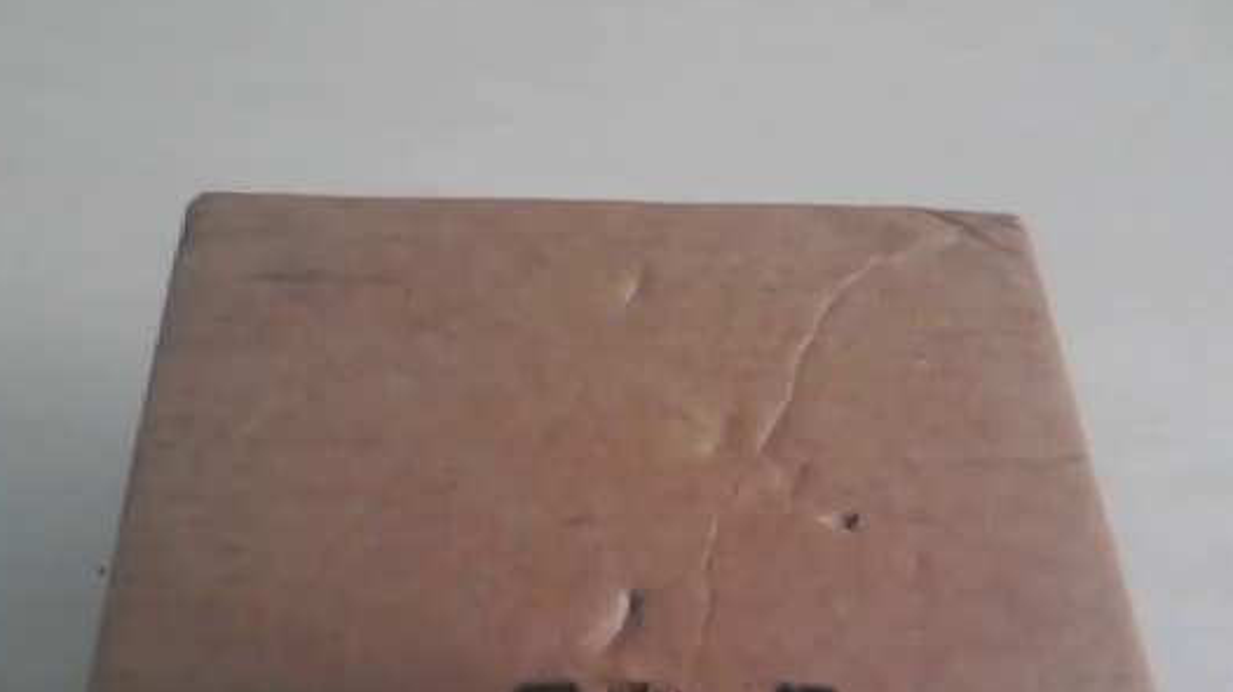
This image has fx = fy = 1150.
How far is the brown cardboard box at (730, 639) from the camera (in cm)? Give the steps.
Physical size ≈ 13.2 cm
Edge pixels: (104, 628), (1138, 647)
Size in pixels = sqrt((1138 - 104)^2 + (647 - 628)^2) = 1034 px
Depth = focal length * physical size / size in pixels = 1150 * 13.2 / 1034 = 14.7 cm
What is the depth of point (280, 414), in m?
0.158
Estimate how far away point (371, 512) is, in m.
0.152
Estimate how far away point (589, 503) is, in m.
0.157
